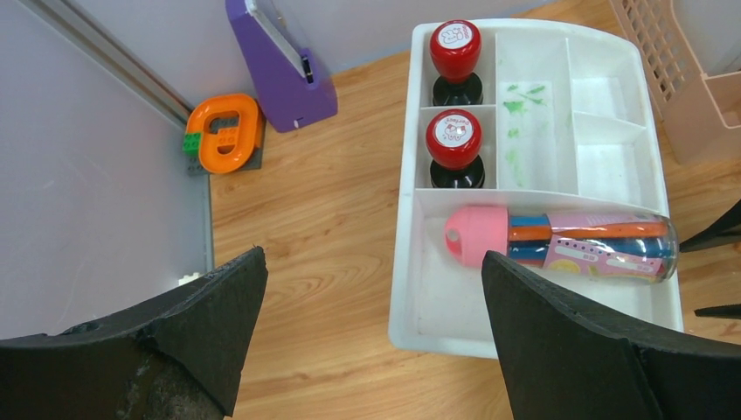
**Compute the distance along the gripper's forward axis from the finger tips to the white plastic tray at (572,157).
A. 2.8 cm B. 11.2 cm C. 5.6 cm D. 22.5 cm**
B

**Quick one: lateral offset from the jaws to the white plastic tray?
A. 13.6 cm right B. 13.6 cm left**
A

